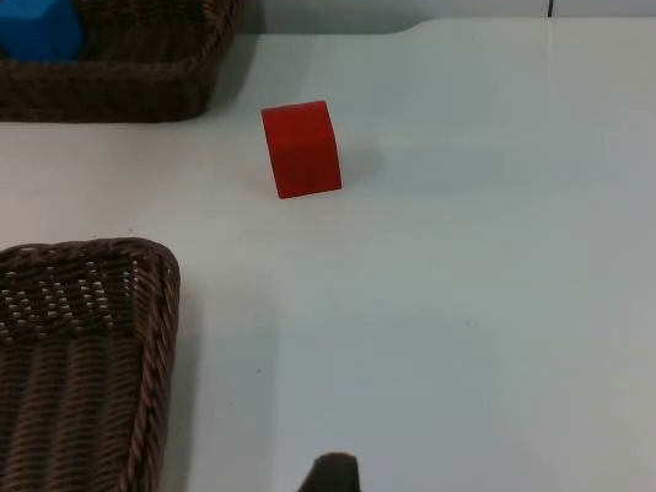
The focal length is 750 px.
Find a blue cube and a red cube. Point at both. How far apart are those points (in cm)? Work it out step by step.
Blue cube: pixel (37, 19), depth ≈ 61.7 cm
Red cube: pixel (301, 149), depth ≈ 53.3 cm
Offset across the image ≈ 25.7 cm
Depth offset = 61.7 - 53.3 = 8.4 cm
Total distance = √(offset across the image² + depth offset²) = √(25.7² + 8.4²) = 27.0 cm
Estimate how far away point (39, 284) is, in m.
0.462
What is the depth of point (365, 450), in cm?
42.6
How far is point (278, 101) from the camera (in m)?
0.648
